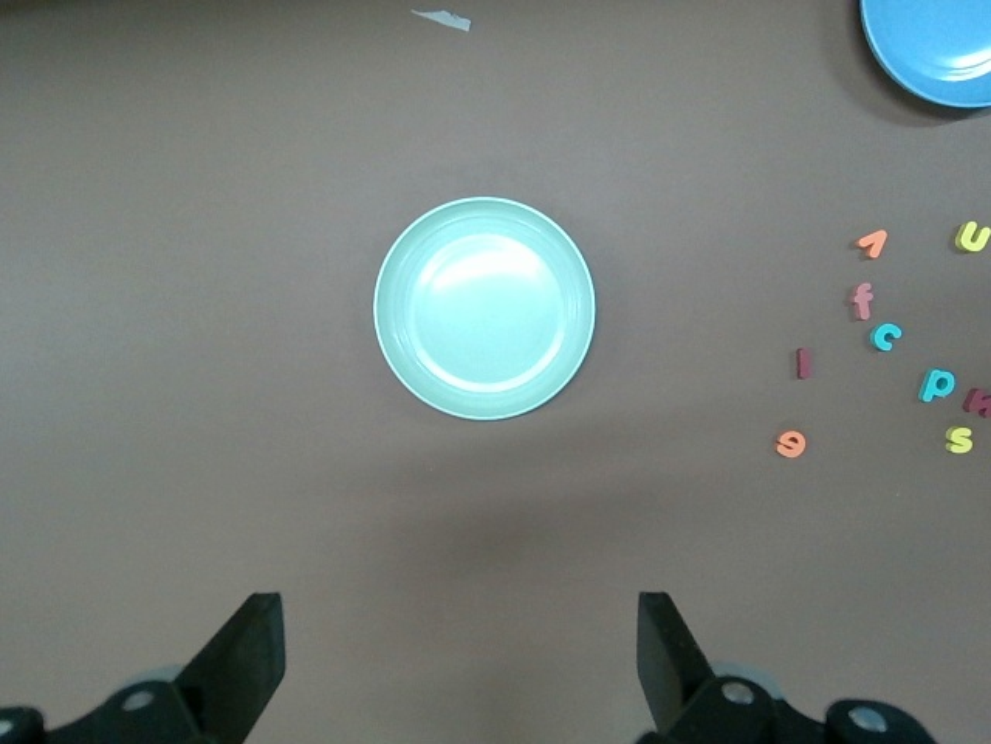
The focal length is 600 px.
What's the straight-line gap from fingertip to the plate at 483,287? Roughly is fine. Measured at the fingertips, my distance to the plate at 483,287 is 414 mm.
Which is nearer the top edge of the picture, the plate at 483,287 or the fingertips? The plate at 483,287 is nearer the top of the picture than the fingertips.
